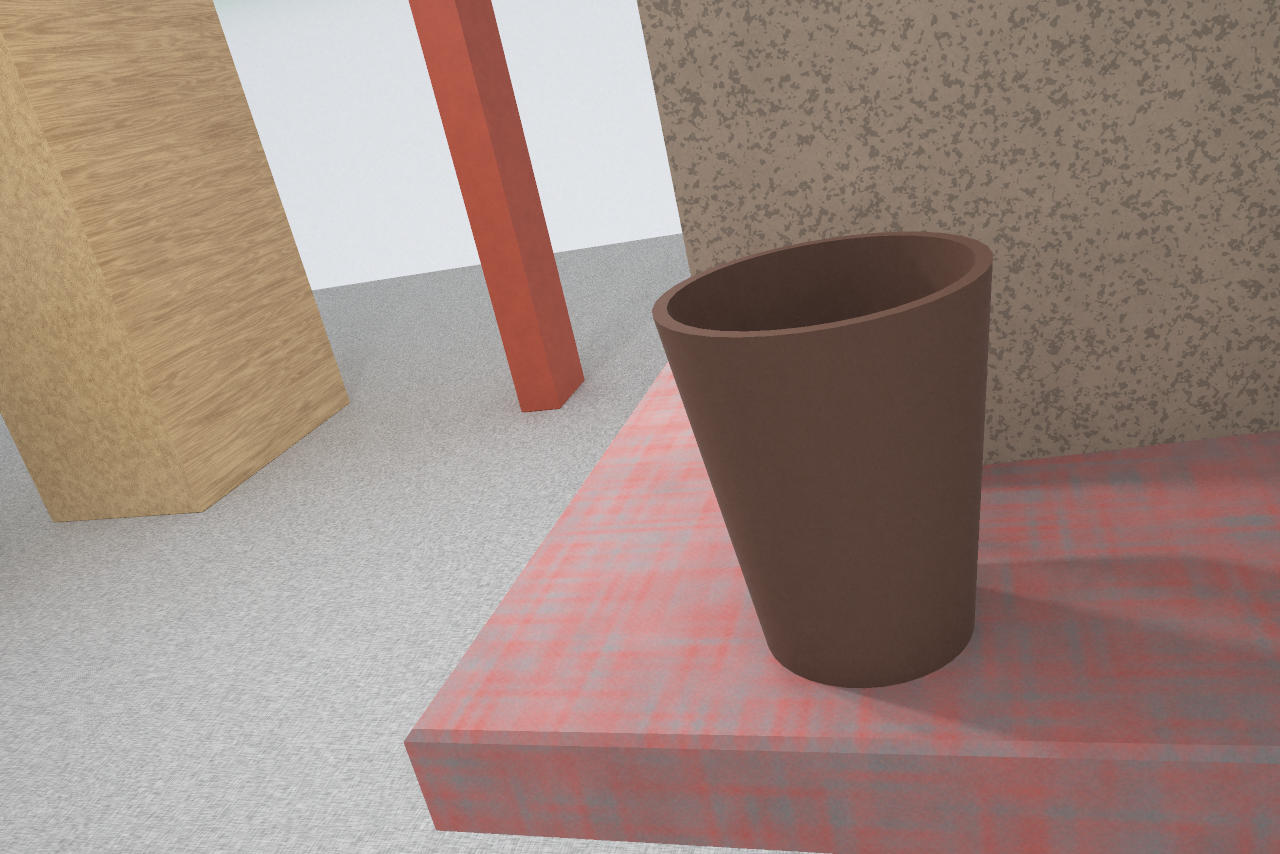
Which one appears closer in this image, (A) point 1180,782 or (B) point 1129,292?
(A) point 1180,782

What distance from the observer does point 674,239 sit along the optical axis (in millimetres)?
4920

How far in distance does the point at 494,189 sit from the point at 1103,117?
102.90 inches

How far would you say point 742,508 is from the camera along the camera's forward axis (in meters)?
0.194

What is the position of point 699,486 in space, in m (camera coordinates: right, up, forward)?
(0.018, -0.018, 0.306)

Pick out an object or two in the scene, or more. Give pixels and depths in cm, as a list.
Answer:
- cup (845, 441): 17.4 cm

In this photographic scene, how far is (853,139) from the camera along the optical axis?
0.251 meters

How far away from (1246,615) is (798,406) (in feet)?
0.346

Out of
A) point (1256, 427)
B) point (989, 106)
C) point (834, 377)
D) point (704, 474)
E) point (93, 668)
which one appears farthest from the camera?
point (93, 668)

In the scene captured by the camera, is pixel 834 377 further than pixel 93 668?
No

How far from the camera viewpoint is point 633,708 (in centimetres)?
21.3

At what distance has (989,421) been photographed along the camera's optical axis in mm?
275

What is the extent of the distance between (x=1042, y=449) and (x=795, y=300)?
0.098m

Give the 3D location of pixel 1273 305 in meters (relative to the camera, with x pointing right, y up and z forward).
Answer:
(0.160, 0.031, 0.251)

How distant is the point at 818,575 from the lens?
0.191 m

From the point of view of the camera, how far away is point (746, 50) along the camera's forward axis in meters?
0.246

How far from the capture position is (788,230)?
0.262 m

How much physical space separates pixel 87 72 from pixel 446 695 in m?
2.867
